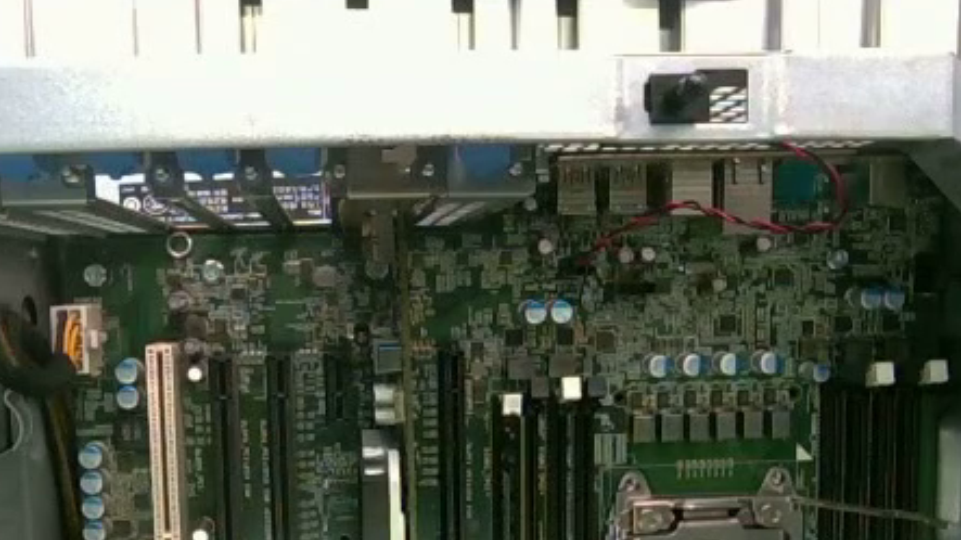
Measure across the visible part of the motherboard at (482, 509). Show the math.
Physical span ≈ 26.6 cm
Opposite edges: (83, 515), (810, 505)
Span in pixels = √((810 - 83)² + (515 - 505)²) = 727 px
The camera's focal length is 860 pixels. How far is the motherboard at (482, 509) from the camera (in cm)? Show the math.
Depth = focal length × physical span / span in pixels = 860 × 26.6 / 727 = 31.5 cm
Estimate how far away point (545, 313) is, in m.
0.304
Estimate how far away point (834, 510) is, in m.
0.316
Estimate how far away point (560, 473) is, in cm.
31.4
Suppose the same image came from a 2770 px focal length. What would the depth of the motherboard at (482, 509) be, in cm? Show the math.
Depth = focal length × physical span / span in pixels = 2770 × 26.6 / 727 = 101.4 cm
